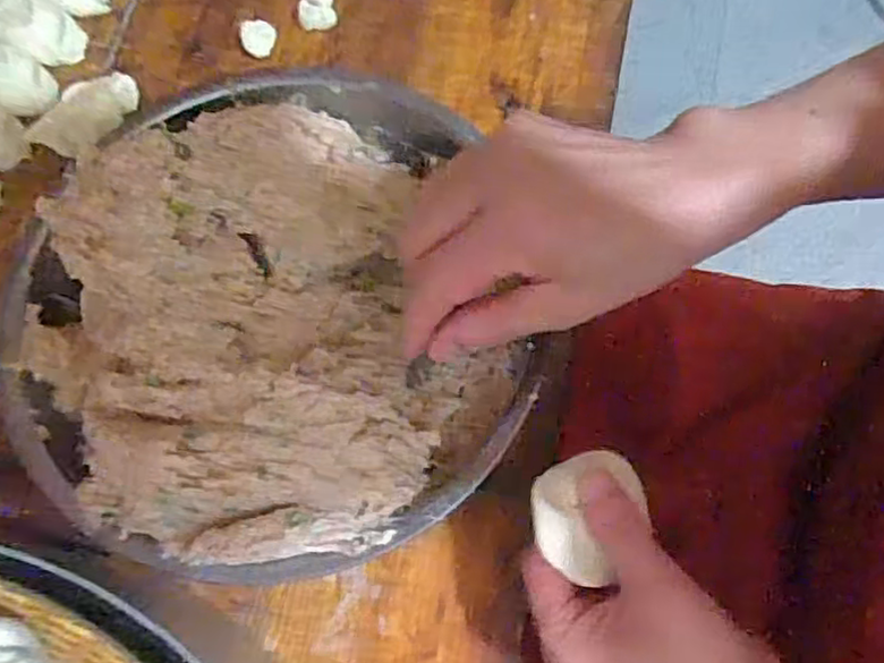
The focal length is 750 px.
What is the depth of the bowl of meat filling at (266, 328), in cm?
37.2
